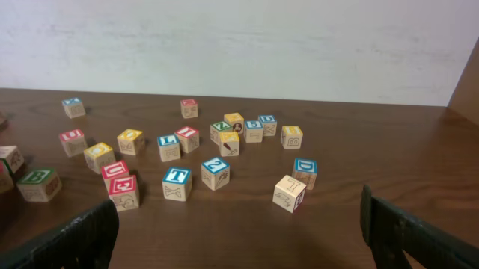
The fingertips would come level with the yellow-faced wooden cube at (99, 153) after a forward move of 23.0 centimetres.
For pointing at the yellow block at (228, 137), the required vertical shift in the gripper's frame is down.
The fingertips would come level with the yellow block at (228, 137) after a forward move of 29.0 centimetres.
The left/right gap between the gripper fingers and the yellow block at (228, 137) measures 1.6 centimetres to the left.
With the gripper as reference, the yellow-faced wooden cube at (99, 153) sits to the left.
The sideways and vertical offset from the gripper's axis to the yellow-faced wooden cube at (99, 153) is 20.0 centimetres to the left and 9.9 centimetres down.
